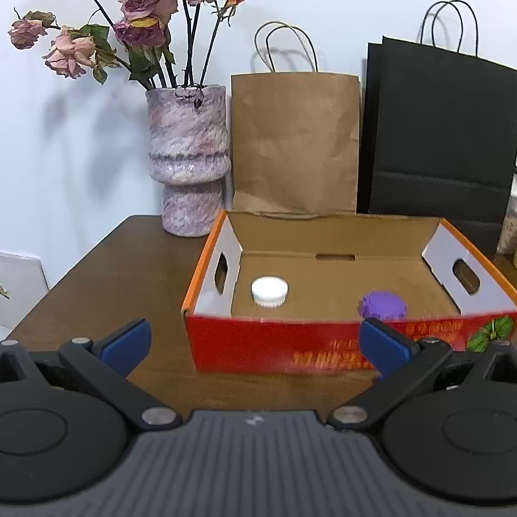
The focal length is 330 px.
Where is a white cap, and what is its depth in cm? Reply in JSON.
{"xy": [268, 290], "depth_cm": 37.6}
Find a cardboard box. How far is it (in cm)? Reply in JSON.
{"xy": [334, 258], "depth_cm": 47.6}
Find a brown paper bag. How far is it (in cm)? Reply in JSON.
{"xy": [295, 124], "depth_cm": 48.8}
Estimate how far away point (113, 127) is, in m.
0.59
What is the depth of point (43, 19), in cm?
36.0
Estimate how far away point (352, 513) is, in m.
0.03
